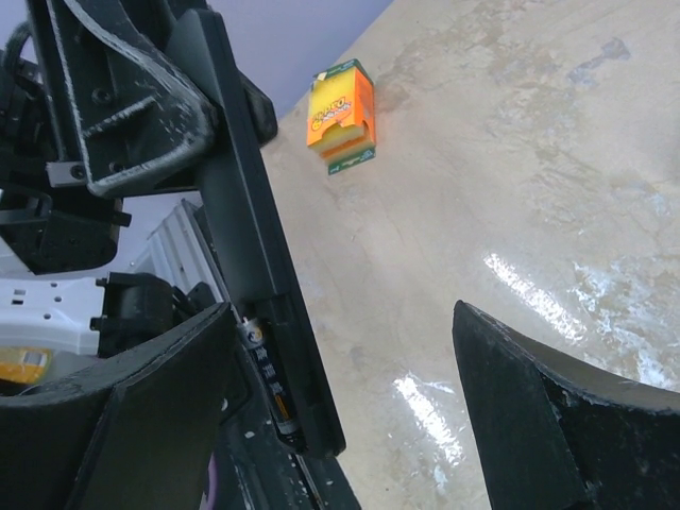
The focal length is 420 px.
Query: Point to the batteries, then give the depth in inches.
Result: (265, 375), 5.7 inches
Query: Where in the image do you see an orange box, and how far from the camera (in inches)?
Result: (342, 100), 20.1 inches
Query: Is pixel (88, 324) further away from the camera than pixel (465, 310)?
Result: yes
